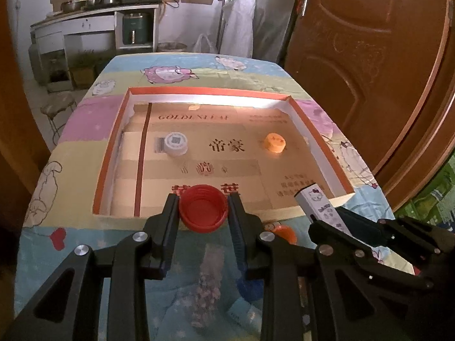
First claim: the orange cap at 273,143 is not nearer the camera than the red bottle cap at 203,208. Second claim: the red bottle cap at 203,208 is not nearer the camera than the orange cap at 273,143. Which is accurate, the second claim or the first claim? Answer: the first claim
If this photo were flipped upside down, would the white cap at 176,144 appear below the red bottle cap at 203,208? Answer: yes
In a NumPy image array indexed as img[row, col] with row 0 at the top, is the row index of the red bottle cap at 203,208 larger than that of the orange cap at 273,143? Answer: yes
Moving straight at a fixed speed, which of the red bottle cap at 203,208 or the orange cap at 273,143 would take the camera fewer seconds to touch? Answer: the red bottle cap
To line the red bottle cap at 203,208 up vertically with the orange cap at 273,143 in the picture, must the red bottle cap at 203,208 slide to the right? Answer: yes
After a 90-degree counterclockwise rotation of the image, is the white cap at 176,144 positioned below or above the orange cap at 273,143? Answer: below
